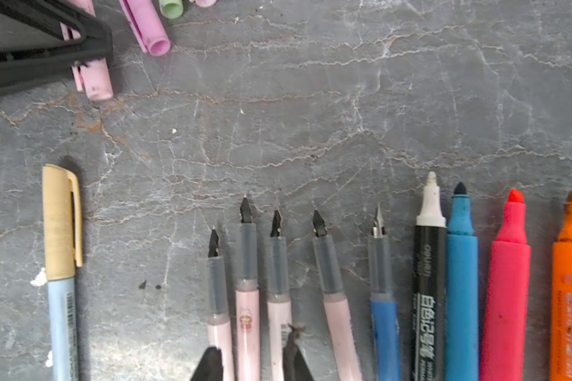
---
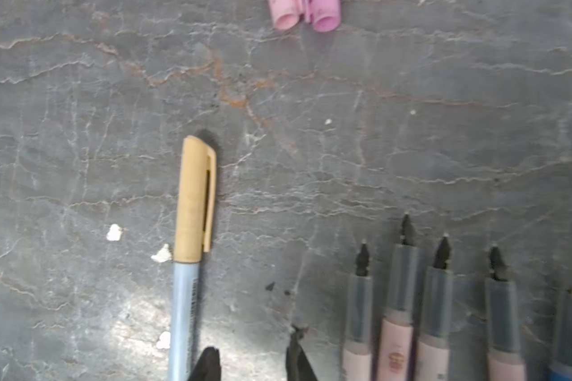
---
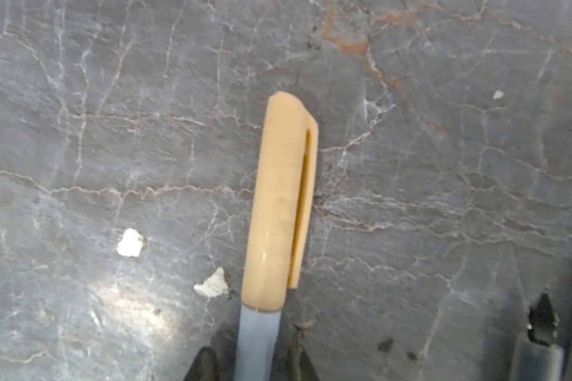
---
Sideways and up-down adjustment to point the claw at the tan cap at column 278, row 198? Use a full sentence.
To center the tan cap at column 278, row 198 on the tool axis, the gripper moves 0.8 centimetres to the right and 4.9 centimetres up.
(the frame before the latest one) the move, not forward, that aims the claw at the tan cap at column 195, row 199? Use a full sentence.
For a straight-on approach to the tan cap at column 195, row 199, shift the end effector 2.5 centimetres to the left and 2.1 centimetres up.
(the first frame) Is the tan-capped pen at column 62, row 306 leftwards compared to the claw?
yep
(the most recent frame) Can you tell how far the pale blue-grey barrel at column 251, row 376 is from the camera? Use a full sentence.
Along the camera's viewing axis, the pale blue-grey barrel at column 251, row 376 is 8.5 centimetres out.
